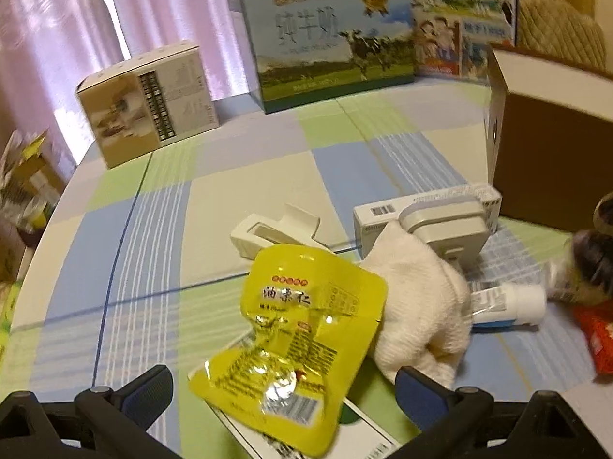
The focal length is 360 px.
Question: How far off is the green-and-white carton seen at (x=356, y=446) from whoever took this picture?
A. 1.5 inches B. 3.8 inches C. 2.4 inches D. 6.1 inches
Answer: D. 6.1 inches

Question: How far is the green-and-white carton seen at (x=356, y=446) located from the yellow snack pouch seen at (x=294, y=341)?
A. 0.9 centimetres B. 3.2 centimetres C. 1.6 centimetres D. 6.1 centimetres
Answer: D. 6.1 centimetres

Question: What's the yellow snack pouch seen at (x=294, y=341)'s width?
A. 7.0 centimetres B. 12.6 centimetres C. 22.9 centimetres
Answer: A. 7.0 centimetres

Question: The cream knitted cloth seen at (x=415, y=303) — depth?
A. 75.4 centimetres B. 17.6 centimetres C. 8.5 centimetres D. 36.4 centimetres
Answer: B. 17.6 centimetres

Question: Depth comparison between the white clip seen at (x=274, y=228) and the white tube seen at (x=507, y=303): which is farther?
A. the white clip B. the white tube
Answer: A. the white clip

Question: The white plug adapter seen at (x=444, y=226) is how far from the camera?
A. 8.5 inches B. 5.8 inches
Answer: A. 8.5 inches

